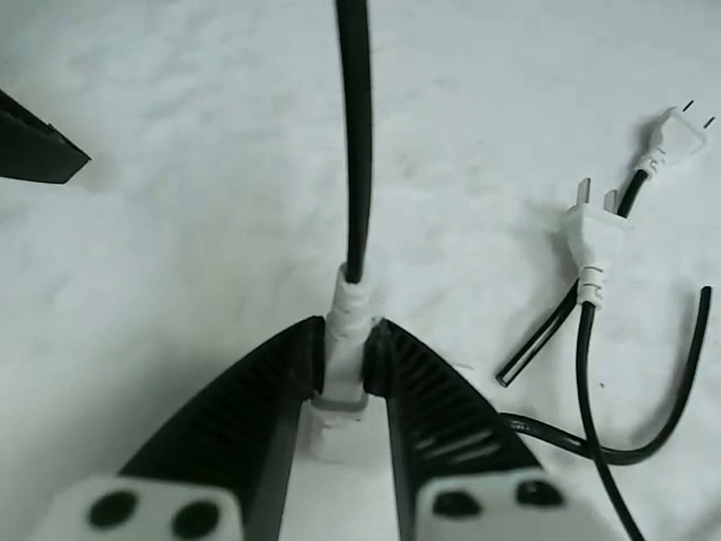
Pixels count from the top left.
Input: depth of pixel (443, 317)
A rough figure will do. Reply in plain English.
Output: From the lens, pixel (443, 317) is about 18 centimetres away.
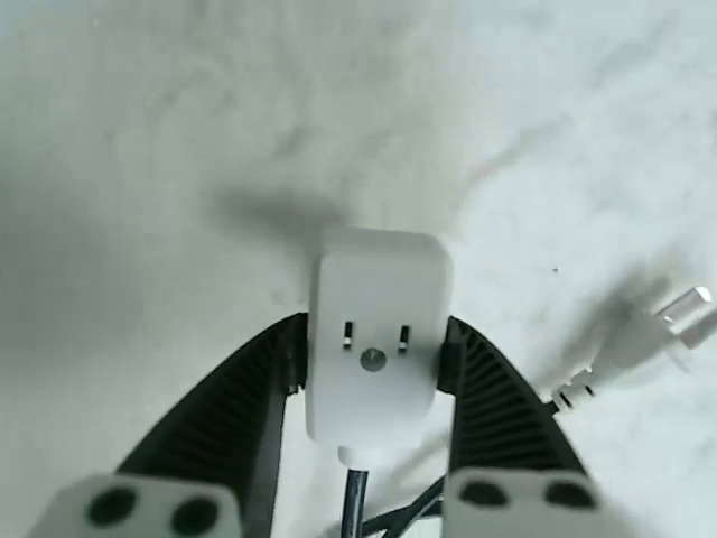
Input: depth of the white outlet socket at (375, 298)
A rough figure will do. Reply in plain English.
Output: From the lens, the white outlet socket at (375, 298) is about 11 centimetres away.
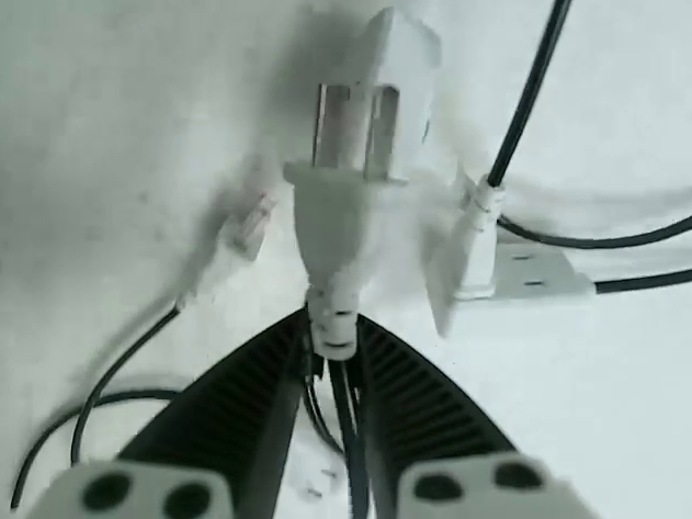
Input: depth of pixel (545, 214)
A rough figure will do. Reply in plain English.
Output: From the lens, pixel (545, 214) is about 19 centimetres away.
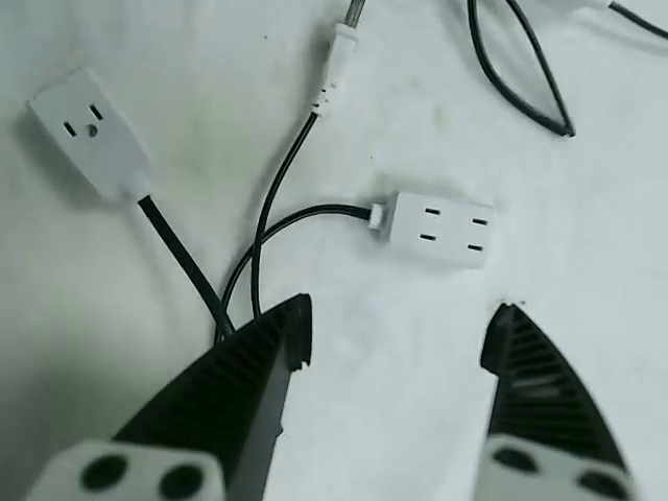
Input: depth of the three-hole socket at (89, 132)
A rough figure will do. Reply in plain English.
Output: From the lens, the three-hole socket at (89, 132) is about 19 centimetres away.
